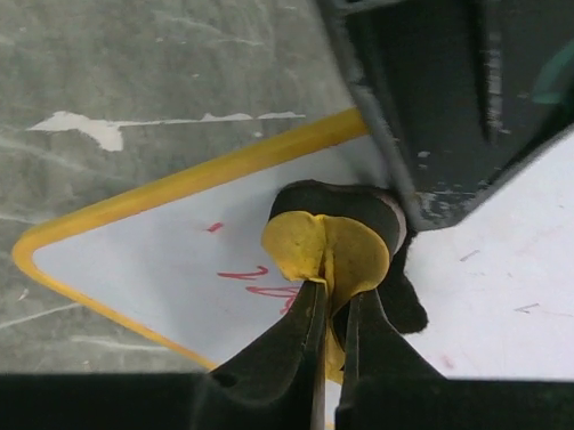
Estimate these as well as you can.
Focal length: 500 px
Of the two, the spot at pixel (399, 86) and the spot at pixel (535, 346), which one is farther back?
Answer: The spot at pixel (535, 346).
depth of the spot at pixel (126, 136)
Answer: 21.6 centimetres.
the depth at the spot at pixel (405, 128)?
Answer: 9.4 centimetres.
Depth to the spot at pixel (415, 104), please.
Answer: 8.8 centimetres.
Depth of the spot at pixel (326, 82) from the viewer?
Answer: 24.5 centimetres.
